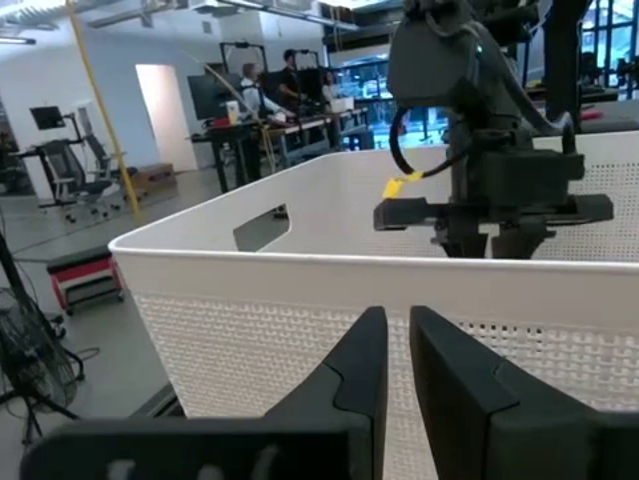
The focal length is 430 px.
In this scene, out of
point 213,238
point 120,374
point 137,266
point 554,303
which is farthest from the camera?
point 120,374

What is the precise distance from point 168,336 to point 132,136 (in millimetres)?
5898

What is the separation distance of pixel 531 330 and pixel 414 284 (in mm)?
43

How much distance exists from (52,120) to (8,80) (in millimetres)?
561

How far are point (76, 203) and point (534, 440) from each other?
5.650m

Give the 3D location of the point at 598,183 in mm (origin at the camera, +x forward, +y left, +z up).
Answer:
(355, -243, 49)

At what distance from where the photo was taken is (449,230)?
313mm

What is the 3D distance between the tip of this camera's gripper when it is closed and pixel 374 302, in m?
0.057

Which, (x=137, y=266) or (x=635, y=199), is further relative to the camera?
(x=635, y=199)

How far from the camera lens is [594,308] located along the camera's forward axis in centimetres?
13.1

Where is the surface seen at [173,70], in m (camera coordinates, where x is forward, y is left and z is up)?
(5.538, 1.808, 2.119)

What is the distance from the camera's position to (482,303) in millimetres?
146

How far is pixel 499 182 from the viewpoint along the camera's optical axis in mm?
284

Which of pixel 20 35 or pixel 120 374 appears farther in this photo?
pixel 20 35

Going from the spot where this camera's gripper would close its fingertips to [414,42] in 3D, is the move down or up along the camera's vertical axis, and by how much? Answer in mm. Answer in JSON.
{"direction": "up", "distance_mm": 147}

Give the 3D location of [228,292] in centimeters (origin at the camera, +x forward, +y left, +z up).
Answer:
(19.8, 4.1, -2.4)

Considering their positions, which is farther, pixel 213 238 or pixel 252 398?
pixel 213 238

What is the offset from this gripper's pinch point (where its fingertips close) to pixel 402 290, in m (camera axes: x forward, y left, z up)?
(0.049, -0.012, 0.002)

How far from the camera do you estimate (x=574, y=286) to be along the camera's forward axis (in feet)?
0.429

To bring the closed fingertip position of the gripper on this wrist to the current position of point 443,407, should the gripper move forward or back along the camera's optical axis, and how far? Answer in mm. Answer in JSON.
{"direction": "back", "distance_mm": 33}

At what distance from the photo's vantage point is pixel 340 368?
71 mm

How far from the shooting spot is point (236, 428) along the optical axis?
0.116 feet

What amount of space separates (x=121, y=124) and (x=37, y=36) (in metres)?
1.191

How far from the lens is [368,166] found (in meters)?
0.446

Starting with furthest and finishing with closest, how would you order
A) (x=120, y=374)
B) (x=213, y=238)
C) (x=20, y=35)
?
(x=20, y=35) > (x=120, y=374) > (x=213, y=238)

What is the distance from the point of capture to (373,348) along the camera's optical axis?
79 mm

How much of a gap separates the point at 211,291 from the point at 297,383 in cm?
5.9
